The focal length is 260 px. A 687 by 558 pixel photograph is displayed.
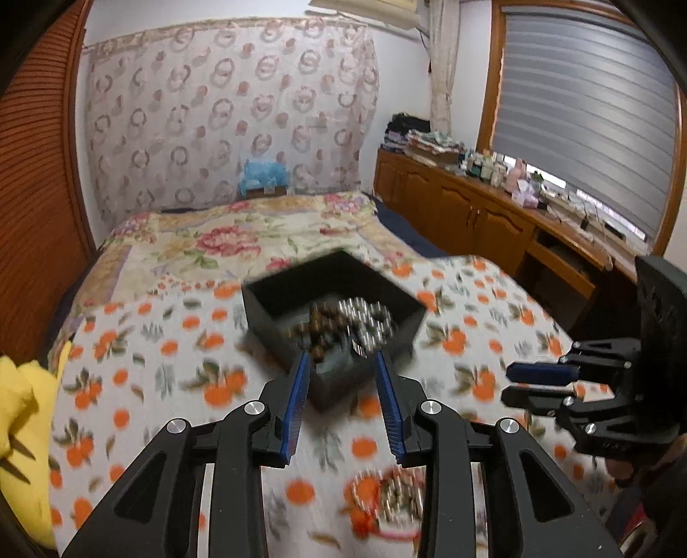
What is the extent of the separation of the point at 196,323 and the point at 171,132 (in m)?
1.88

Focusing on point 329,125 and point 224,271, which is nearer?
point 224,271

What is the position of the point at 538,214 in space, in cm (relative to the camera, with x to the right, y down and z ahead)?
(103.0, -41.3, 107.4)

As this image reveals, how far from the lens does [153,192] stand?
1491 millimetres

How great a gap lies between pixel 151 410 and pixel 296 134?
6.738 ft

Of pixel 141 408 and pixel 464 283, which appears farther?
pixel 464 283

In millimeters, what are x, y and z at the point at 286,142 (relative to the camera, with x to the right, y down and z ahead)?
(-434, -1143, 1754)

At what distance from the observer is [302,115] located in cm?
165.7

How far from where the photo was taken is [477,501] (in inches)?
5.60

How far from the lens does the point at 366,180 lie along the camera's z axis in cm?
220.4

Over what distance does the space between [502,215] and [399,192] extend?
0.95m

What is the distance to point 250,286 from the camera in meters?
0.24

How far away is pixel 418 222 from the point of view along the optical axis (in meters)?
1.83

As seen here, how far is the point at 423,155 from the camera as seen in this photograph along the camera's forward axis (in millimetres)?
1641

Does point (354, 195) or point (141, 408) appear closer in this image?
point (141, 408)

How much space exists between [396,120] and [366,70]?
511 millimetres

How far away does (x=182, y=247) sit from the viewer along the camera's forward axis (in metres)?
0.92
